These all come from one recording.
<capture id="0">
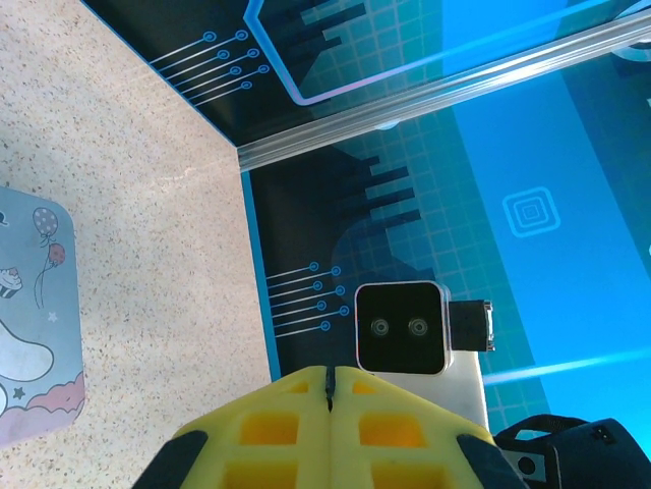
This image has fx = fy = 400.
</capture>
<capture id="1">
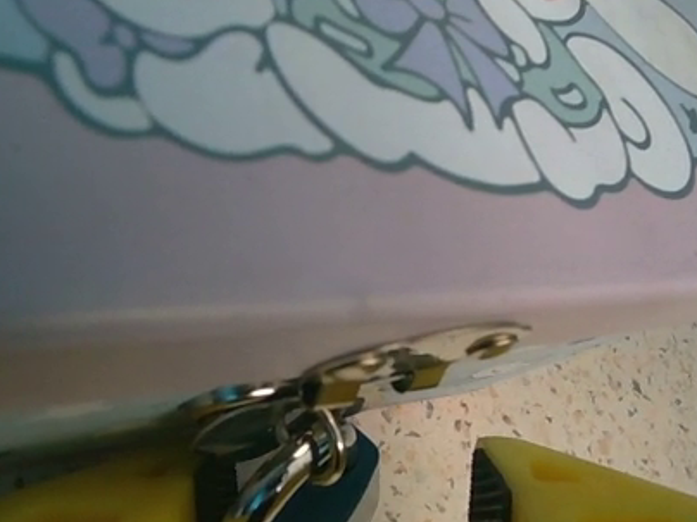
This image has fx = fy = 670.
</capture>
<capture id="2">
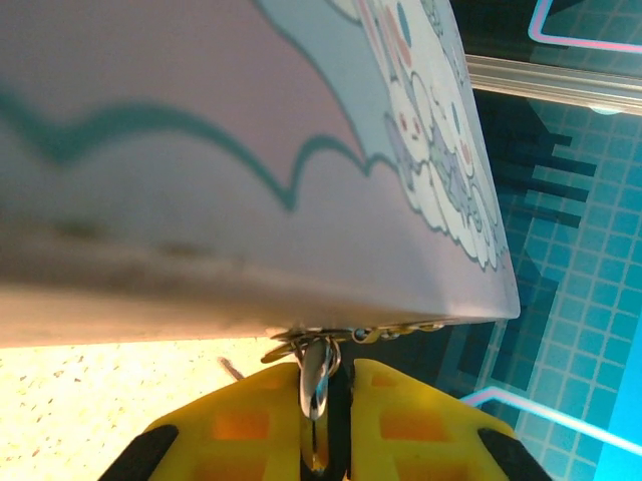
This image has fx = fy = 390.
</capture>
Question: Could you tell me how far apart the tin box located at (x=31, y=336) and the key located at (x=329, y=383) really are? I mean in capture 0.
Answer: 196 millimeters.

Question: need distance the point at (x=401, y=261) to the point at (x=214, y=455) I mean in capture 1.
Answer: 50 millimeters.

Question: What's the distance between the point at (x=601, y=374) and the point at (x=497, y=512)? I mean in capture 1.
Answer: 110 millimeters.

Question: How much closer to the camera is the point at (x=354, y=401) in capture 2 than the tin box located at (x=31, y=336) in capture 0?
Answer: 131 millimeters.

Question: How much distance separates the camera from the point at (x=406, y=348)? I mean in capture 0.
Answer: 176 millimeters.

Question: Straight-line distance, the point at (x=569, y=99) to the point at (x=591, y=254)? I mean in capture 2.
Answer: 250 millimeters.

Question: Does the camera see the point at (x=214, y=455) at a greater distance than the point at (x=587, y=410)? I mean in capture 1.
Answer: No.

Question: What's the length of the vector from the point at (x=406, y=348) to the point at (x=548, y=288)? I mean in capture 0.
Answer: 550 millimeters.

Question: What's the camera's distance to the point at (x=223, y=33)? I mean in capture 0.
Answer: 538 millimeters.

